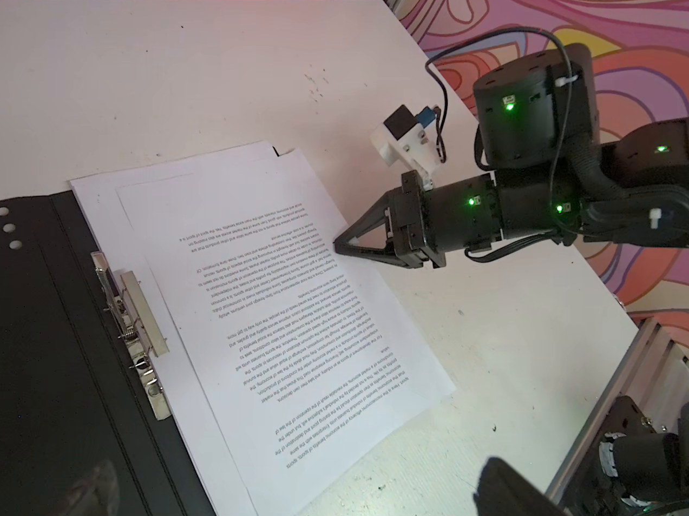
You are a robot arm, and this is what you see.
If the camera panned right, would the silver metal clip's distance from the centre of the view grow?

Yes.

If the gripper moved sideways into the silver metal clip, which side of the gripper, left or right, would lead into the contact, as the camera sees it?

Left.

